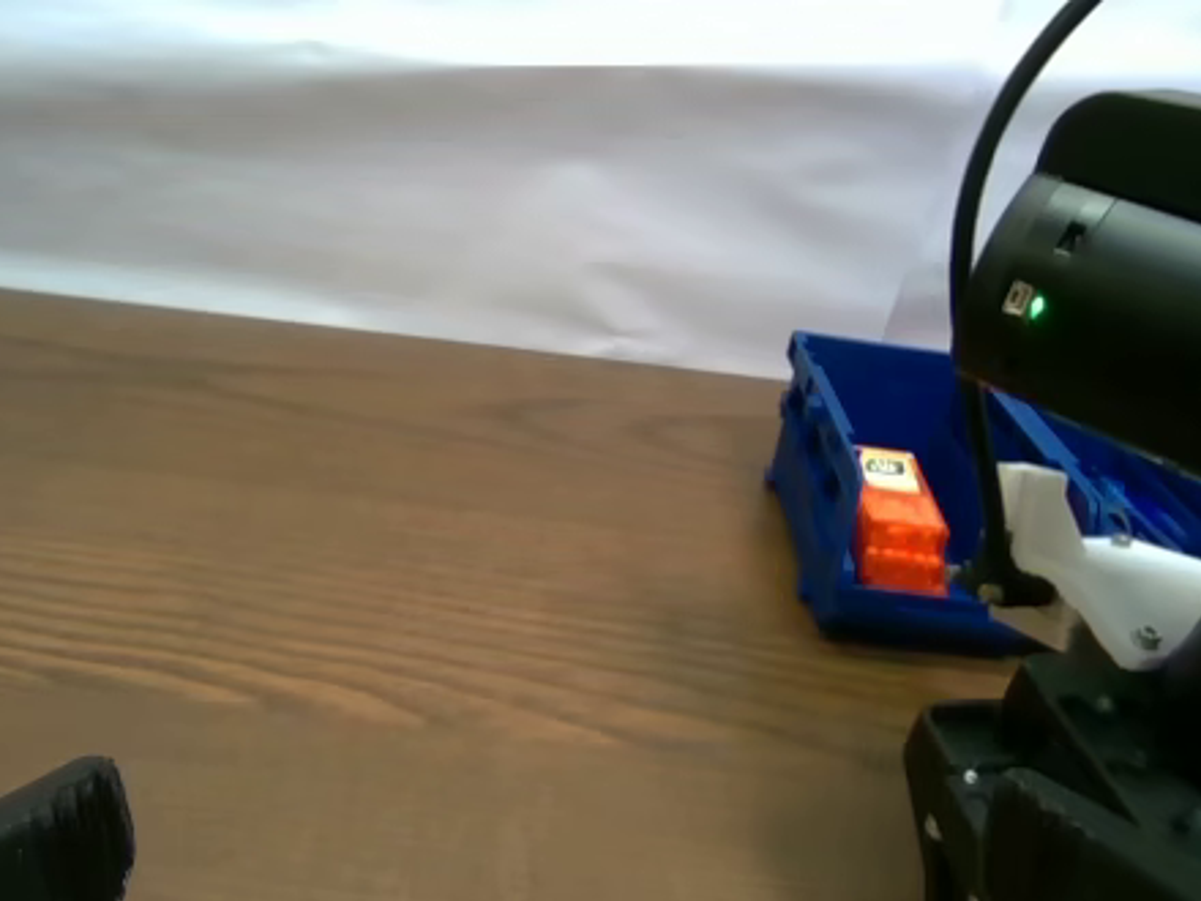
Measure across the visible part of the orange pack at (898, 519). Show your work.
Actual size ≈ 3.8 cm
Opposite edges: (859, 519), (943, 521)
Apparent size = √((943 - 859)² + (521 - 519)²) = 84 px
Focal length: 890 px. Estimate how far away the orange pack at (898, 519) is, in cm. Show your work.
Depth = focal length × actual size / apparent size = 890 × 3.8 / 84 = 40.3 cm
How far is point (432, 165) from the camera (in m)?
0.562
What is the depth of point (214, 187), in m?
0.578
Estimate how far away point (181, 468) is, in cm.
45.0
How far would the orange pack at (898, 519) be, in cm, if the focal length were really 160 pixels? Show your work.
Depth = focal length × actual size / apparent size = 160 × 3.8 / 84 = 7.2 cm
